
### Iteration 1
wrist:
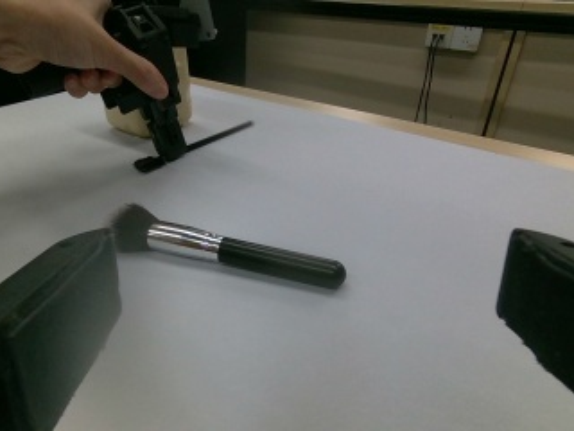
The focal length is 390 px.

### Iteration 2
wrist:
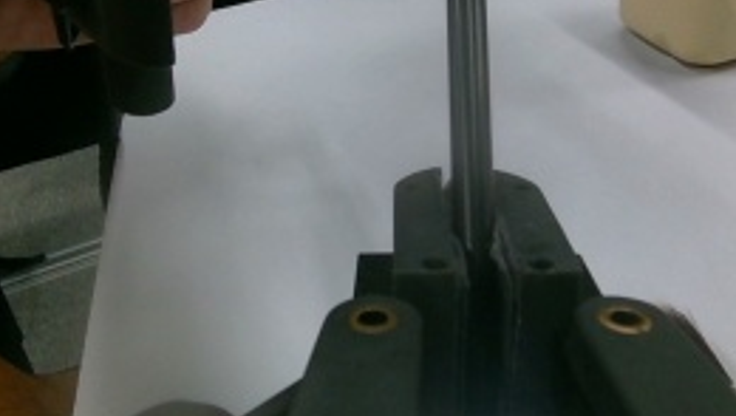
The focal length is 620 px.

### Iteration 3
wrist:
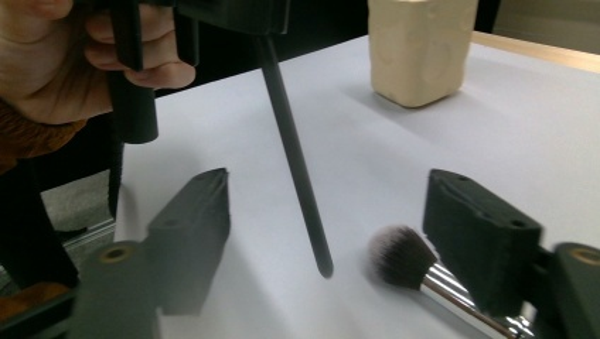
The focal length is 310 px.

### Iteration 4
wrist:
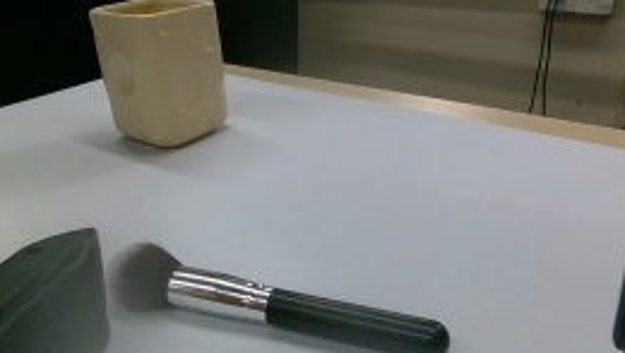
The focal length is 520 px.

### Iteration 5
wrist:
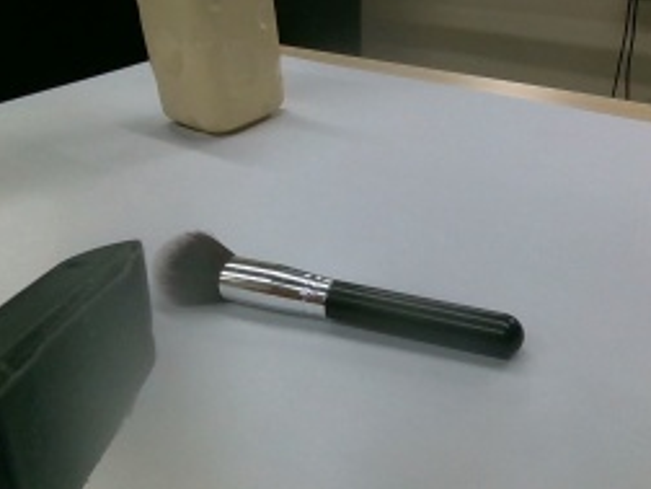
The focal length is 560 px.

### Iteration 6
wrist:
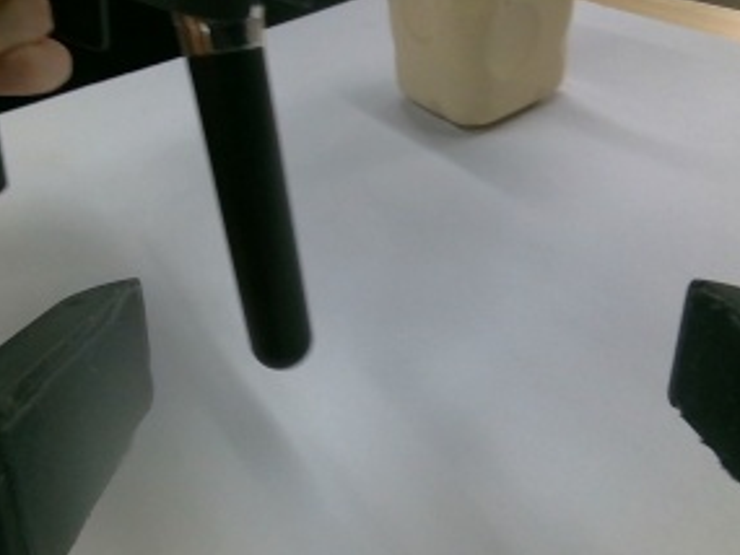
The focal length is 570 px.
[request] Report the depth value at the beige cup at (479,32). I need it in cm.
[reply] 27.7 centimetres.
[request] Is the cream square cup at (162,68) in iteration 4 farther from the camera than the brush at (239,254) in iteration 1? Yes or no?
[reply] Yes.
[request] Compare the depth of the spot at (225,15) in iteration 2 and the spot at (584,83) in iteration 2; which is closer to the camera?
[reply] The spot at (584,83) in iteration 2.
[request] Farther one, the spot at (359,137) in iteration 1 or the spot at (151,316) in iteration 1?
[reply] The spot at (359,137) in iteration 1.
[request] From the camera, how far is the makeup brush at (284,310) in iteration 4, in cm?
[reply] 23.1 centimetres.
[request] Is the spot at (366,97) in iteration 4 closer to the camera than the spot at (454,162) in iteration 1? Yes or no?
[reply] No.
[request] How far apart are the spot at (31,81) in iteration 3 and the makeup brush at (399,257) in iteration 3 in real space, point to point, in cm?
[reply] 23.1 centimetres.
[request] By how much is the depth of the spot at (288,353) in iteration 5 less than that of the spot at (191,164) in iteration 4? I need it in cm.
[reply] 17.7 centimetres.
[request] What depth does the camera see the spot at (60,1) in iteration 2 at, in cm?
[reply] 12.4 centimetres.
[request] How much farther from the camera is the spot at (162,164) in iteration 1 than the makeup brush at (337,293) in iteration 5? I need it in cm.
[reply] 13.7 centimetres.
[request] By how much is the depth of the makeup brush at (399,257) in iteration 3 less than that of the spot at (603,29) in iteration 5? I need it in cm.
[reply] 114.9 centimetres.
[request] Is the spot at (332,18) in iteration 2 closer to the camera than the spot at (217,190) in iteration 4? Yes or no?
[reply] No.
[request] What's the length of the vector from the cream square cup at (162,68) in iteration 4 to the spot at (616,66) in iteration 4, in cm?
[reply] 128.8 centimetres.
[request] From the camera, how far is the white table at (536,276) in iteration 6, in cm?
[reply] 23.1 centimetres.
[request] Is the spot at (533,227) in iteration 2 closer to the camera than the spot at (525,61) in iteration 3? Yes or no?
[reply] Yes.
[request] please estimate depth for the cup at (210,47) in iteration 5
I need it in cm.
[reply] 40.0 centimetres.
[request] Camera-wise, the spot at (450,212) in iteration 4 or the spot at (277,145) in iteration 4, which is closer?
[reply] The spot at (450,212) in iteration 4.
